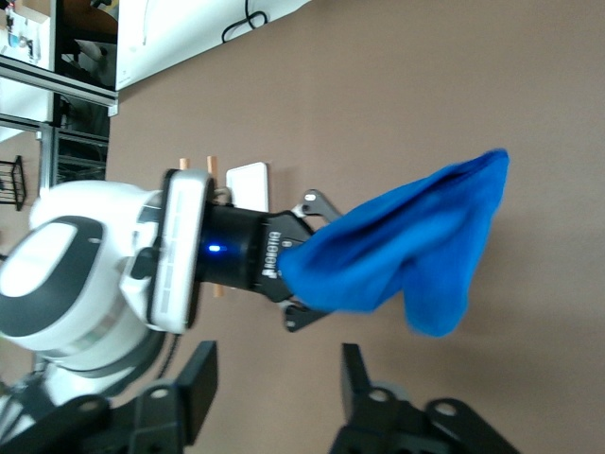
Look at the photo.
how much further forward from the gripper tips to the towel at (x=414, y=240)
2.0 centimeters.
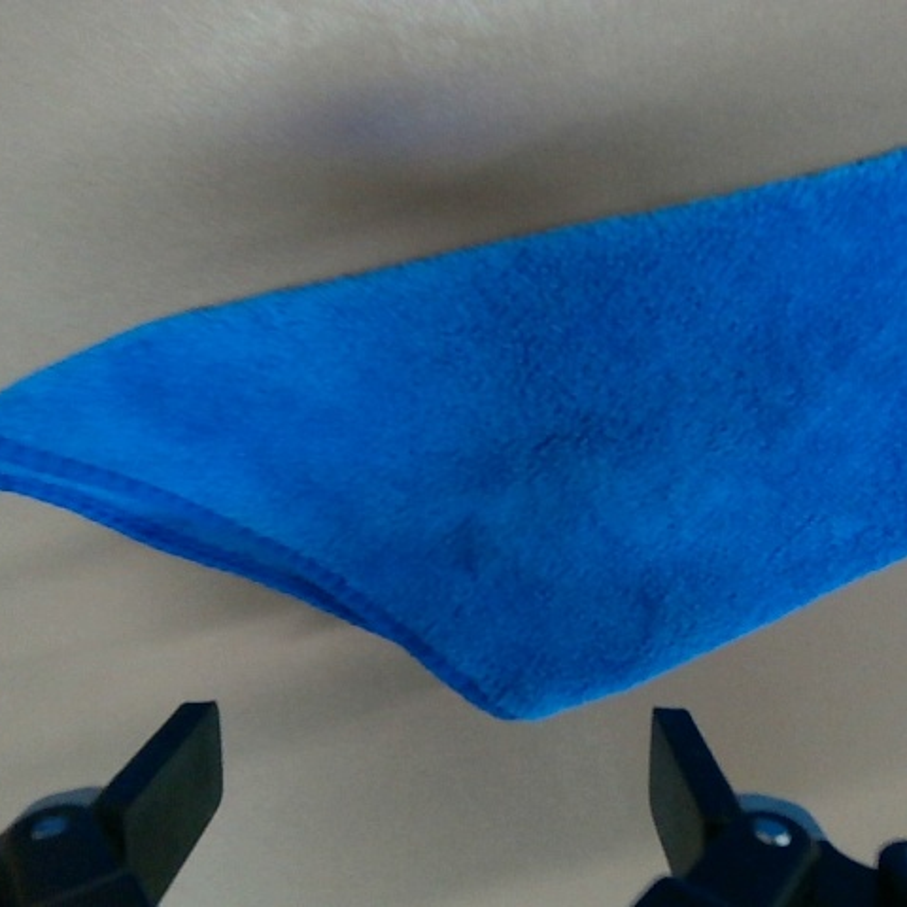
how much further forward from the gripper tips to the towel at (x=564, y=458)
1.1 centimeters.
